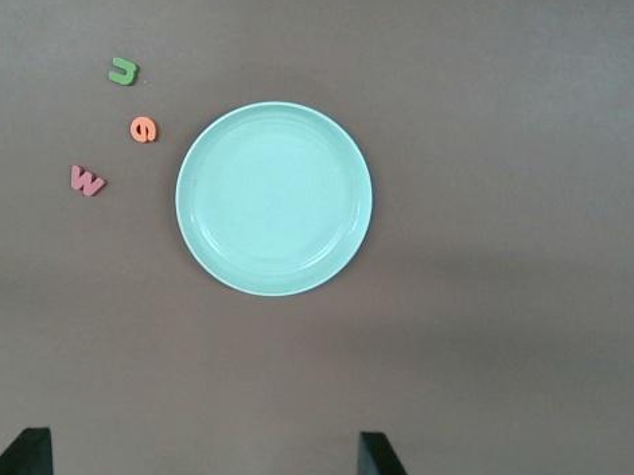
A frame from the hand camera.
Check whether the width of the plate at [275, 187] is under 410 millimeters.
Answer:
Yes
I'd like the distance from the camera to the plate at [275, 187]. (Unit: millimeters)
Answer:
543
